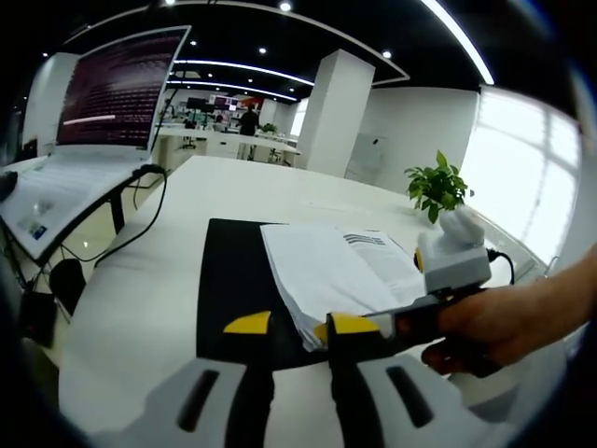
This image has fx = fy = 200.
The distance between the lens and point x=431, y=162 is 2.34 meters.
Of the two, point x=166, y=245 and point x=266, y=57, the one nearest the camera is point x=166, y=245.
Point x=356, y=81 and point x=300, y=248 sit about 3.21 meters from each other.
